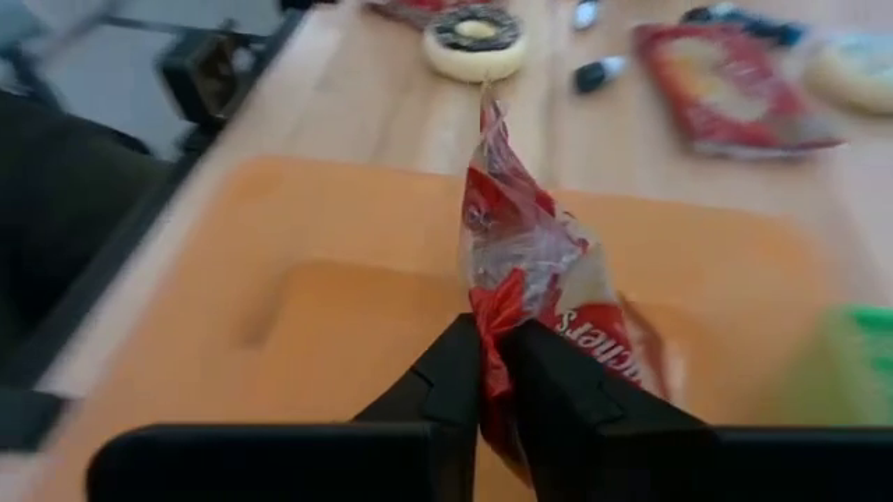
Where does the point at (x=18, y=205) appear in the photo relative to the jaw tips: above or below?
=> Above.
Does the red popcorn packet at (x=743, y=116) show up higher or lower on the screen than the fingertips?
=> Higher.
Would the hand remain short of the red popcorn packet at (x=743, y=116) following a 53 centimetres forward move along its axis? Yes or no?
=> No.
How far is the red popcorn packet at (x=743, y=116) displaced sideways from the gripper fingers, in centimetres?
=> right: 19.9
